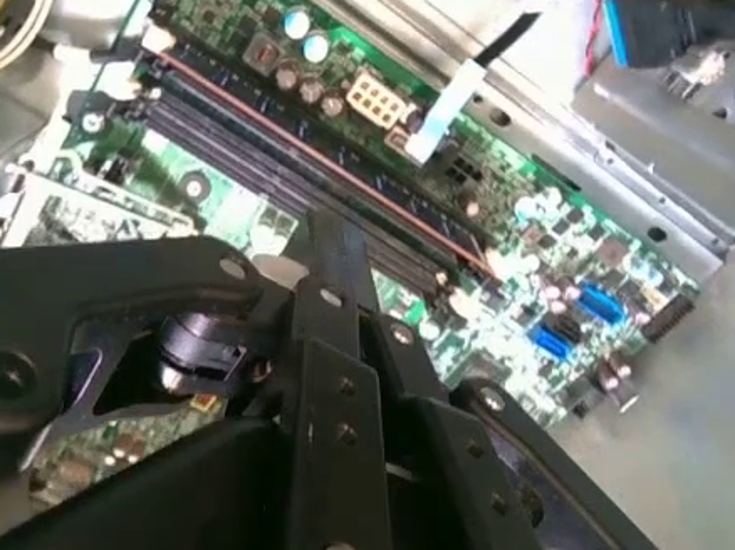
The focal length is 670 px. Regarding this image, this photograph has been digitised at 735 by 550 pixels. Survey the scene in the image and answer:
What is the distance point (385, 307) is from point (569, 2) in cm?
13.3

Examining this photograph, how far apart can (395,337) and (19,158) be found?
16.6cm

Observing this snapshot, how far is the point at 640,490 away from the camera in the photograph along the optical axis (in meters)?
0.263

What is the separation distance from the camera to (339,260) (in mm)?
145

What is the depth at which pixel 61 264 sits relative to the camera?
3.39 inches

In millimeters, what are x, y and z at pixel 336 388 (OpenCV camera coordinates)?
(-4, 16, 91)

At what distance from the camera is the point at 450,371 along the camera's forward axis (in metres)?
0.297

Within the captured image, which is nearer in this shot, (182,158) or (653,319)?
(182,158)

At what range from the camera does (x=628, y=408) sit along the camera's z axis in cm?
28.7

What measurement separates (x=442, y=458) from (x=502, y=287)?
0.196m

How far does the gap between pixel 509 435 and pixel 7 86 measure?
0.731 ft

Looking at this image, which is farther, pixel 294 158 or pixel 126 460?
pixel 126 460

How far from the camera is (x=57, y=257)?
8.7cm

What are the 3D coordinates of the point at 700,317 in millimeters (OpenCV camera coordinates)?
(134, 17, 281)

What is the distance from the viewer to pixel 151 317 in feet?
0.310

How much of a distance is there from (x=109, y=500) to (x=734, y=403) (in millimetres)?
245

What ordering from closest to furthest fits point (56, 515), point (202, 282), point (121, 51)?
1. point (56, 515)
2. point (202, 282)
3. point (121, 51)

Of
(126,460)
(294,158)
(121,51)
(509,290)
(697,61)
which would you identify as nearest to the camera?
(697,61)

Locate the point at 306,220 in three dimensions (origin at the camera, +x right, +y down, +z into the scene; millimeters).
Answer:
(-15, -13, 155)

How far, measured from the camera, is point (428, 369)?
119mm

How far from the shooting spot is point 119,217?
0.825 feet

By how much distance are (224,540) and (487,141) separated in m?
0.205

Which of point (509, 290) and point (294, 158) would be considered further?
point (509, 290)
